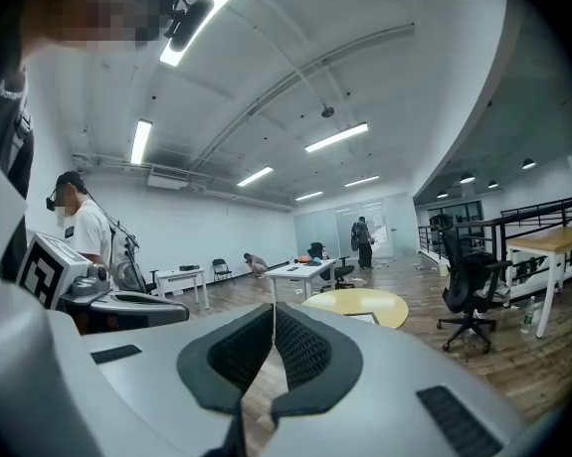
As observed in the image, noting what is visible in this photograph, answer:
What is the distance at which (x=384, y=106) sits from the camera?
8.153 ft

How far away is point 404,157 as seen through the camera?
4.68 meters

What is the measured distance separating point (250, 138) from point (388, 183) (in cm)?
537.9

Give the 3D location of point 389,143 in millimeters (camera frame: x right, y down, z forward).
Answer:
(3363, -2719, 3991)

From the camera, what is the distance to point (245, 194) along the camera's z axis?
5.40 metres

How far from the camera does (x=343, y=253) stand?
20.816 feet

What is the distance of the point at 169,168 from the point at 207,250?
2569mm

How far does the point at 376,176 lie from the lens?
4727 mm

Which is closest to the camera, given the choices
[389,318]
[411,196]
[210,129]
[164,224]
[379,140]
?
[389,318]

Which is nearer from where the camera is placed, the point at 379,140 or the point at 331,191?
the point at 379,140

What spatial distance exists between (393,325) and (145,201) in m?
4.90

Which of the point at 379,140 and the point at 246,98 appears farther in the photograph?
the point at 379,140

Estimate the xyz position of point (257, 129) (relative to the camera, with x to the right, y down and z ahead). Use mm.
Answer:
(-637, -2285, 3060)

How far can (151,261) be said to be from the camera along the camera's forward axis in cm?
291.0

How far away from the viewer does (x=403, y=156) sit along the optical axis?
4.69 meters

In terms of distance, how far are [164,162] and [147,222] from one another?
1621mm

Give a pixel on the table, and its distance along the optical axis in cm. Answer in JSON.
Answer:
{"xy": [377, 302], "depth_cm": 75.4}

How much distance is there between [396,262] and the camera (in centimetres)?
422.1
